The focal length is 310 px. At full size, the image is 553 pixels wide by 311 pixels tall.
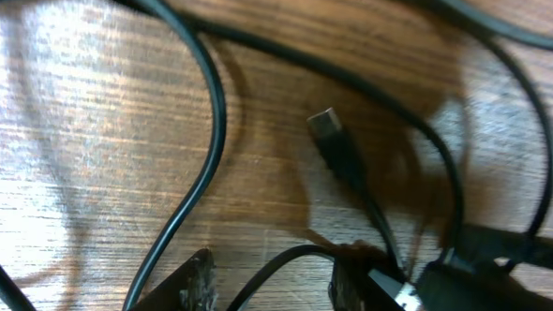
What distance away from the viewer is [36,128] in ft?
0.252

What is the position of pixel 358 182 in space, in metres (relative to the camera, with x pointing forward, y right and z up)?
(0.104, 0.028, -0.009)

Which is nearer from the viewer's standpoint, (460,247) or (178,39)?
(178,39)

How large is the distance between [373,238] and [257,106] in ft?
0.223

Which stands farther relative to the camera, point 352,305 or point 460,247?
point 460,247

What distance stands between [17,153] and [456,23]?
13.0 cm

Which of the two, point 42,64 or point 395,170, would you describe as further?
point 395,170

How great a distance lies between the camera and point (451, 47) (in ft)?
0.315

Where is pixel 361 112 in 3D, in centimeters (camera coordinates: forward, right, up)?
(9.6, 2.7, 1.3)

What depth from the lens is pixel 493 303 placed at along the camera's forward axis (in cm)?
8.0

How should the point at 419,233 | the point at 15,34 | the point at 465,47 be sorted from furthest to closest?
1. the point at 419,233
2. the point at 465,47
3. the point at 15,34

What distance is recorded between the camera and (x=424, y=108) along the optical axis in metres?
0.101

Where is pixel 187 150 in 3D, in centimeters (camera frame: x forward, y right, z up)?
(8.8, -2.5, 0.1)

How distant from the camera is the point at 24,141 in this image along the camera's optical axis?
0.077 m

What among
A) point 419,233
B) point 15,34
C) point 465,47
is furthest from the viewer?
point 419,233

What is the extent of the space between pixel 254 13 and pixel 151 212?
6.4cm

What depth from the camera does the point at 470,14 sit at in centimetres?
9.4

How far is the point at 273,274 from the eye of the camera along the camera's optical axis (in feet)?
0.360

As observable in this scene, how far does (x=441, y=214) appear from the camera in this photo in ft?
0.390

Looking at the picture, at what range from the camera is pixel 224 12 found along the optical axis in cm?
7.8

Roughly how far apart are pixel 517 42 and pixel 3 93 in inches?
5.95

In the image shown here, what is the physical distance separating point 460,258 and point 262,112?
0.326ft
